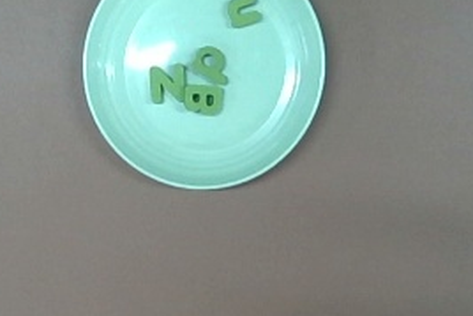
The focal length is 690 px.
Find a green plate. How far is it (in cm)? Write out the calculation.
Position in the image: (203, 43)
Edge pixels: (83, 64), (323, 64)
Size in the image = 323 - 83 = 240 px
True size ≈ 19.9 cm
Distance from the camera = focal length · true size / size in the image = 690 · 19.9 / 240 = 57.2 cm
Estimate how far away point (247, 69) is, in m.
0.579
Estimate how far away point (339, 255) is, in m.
0.612
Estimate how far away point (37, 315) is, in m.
0.641
